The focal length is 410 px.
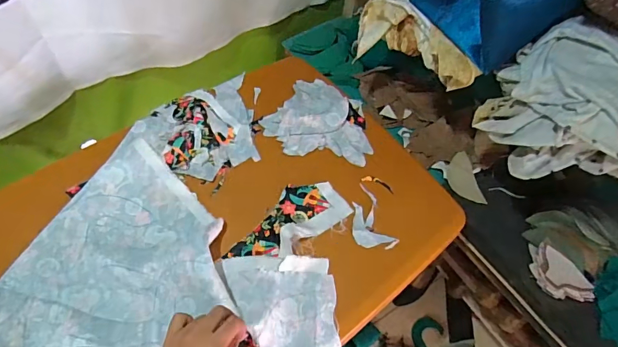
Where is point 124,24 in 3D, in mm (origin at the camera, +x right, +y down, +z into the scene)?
(-361, -293, 797)

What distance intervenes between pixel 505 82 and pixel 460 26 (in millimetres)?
107

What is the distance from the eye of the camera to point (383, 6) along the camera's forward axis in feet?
2.27

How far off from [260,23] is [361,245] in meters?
0.64

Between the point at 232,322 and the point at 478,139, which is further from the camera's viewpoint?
the point at 478,139

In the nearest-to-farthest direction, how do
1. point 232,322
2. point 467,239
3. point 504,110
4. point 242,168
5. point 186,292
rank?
point 232,322
point 186,292
point 504,110
point 242,168
point 467,239

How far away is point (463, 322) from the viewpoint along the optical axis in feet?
4.16

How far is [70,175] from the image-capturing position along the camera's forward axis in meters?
0.70

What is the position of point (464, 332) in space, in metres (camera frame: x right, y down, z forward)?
(0.466, 0.476, 1.265)

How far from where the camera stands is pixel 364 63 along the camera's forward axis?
0.96m

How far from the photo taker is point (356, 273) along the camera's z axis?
611 mm

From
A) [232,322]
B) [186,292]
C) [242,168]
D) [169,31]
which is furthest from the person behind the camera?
[169,31]

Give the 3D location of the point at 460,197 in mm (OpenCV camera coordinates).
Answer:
(290, 45, 793)

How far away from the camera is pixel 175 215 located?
2.060 ft

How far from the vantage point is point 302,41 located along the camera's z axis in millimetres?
1010

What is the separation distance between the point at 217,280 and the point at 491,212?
52.7 centimetres

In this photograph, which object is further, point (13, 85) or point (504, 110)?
point (13, 85)

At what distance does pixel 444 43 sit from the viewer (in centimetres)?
62.2

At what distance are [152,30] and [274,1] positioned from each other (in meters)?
0.30

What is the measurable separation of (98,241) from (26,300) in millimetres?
118

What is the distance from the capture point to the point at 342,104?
2.462 feet

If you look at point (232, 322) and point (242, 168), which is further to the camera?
point (242, 168)

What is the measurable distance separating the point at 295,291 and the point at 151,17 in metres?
0.61
